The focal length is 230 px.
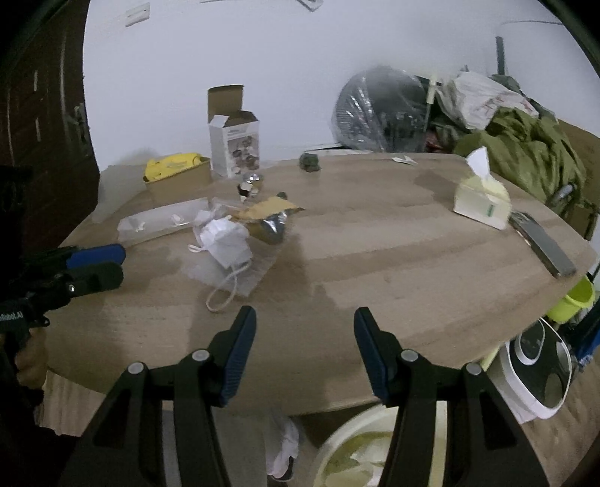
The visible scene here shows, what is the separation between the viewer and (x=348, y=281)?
0.227 m

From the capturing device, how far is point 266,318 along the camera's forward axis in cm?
19.6

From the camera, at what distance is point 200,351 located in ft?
0.244

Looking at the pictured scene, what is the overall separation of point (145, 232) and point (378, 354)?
348 millimetres

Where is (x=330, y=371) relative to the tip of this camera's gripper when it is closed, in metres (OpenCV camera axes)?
(0.018, 0.055, 0.024)

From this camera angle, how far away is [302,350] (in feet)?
0.554

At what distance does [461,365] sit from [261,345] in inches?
6.70

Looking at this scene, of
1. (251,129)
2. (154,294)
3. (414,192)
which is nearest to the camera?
(154,294)

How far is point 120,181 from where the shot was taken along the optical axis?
1.276ft

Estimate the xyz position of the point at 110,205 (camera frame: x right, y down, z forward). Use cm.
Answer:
(-46.9, -10.4, 39.7)

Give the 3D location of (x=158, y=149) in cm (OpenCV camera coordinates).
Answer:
(-54.2, -37.1, 66.8)

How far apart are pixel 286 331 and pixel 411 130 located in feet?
2.855

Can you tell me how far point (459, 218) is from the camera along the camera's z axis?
1.012 feet

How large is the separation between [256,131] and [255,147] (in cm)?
4.2

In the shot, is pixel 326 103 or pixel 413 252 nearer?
pixel 413 252

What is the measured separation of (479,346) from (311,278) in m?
0.182

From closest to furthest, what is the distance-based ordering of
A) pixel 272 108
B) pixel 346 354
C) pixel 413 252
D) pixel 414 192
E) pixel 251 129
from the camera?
pixel 346 354
pixel 413 252
pixel 414 192
pixel 251 129
pixel 272 108

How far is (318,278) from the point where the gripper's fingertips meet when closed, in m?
0.106

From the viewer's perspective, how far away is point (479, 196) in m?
0.280

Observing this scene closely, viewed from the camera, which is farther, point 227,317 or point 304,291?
point 304,291

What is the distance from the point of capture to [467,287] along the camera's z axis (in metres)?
0.200

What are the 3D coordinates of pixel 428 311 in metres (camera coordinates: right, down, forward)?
(0.115, 0.059, 0.185)

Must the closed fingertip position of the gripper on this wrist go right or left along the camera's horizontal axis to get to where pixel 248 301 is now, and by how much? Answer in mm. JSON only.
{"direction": "left", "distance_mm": 55}

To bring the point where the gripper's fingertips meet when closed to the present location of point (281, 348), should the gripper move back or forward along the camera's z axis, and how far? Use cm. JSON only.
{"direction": "forward", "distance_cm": 4.2}

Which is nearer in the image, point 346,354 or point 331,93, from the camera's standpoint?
point 346,354

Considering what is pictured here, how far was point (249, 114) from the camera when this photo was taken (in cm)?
46.6

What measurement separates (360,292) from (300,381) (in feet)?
0.341
